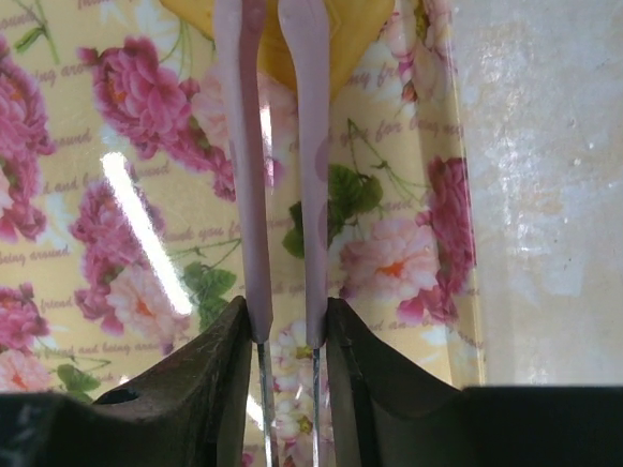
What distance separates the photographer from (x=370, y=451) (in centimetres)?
6.5

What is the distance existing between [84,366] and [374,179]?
14.5 cm

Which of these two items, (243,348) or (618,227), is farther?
(618,227)

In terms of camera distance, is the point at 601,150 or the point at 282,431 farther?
the point at 282,431

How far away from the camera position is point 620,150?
0.130m

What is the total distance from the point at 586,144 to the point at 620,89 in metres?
0.016

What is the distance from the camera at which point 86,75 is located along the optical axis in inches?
5.60

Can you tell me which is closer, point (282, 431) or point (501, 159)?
point (501, 159)

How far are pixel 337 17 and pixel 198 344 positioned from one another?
0.087 metres

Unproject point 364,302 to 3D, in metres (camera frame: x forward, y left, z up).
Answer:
(0.159, -0.018, -0.024)

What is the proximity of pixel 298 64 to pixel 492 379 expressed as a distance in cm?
12.9

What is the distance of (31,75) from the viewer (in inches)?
5.69

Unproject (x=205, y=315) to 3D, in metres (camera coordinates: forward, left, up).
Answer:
(0.172, 0.040, -0.031)

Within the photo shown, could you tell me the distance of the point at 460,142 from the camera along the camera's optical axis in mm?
120

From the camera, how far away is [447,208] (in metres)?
0.134

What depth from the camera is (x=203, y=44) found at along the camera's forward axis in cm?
13.4

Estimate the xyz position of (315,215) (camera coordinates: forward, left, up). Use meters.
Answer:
(0.124, -0.001, 0.005)

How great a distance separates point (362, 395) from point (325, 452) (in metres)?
0.131

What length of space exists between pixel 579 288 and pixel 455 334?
0.136 ft

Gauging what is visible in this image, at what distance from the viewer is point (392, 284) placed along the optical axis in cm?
15.5

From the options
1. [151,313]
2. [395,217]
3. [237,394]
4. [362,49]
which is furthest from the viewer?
[151,313]

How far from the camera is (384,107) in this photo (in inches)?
5.26

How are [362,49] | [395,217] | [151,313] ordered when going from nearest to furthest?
[362,49]
[395,217]
[151,313]
